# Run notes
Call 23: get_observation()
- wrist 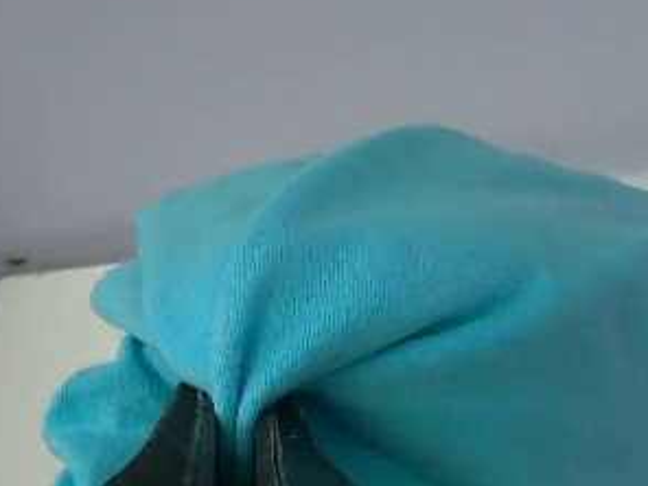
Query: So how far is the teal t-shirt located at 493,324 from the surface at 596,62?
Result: Roughly 38.5cm
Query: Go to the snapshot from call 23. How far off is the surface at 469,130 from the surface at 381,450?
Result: Roughly 46.0cm
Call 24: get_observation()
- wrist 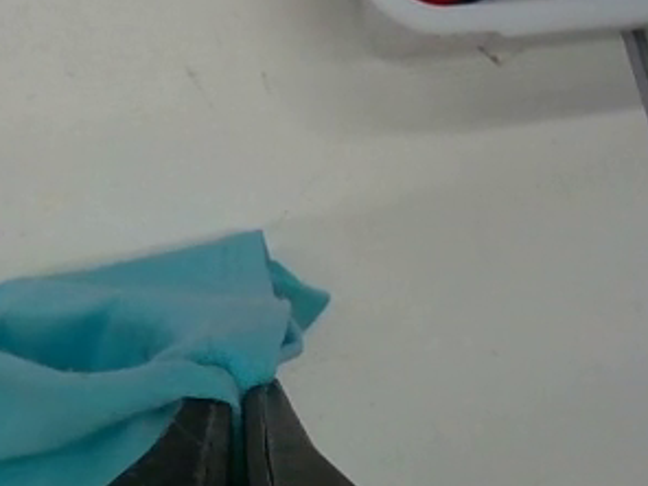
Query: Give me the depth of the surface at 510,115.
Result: Roughly 51.4cm
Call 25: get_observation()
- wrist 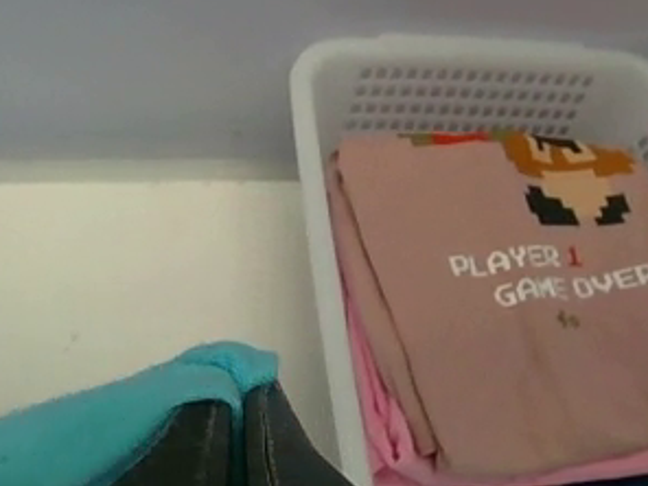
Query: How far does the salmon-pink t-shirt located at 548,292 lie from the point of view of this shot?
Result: Roughly 51.3cm
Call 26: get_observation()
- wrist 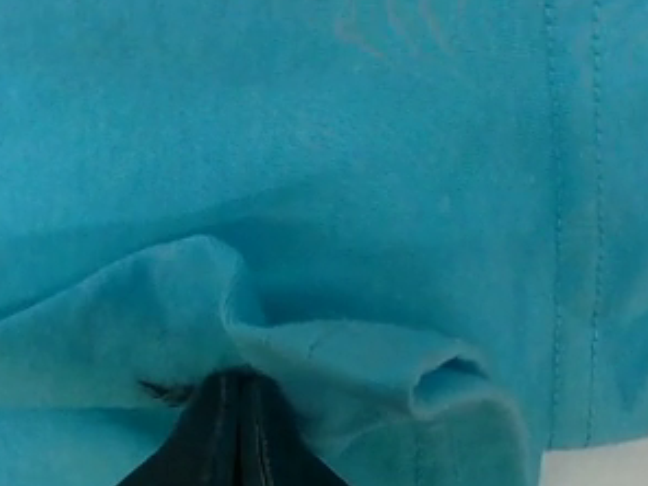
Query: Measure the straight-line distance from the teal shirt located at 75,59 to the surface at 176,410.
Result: Roughly 6.5cm
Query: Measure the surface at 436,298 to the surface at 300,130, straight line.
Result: Roughly 3.9cm
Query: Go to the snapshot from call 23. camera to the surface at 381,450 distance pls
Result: Roughly 13.5cm
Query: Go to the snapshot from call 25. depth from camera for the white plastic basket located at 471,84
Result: Roughly 57.2cm
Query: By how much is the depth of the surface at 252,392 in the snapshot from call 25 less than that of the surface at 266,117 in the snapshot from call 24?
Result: 34.9cm
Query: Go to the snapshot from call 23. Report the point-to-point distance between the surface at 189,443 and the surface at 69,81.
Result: Roughly 58.9cm
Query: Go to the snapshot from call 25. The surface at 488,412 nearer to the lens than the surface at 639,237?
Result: Yes
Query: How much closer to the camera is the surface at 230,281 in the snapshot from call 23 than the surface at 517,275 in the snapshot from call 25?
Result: 37.9cm
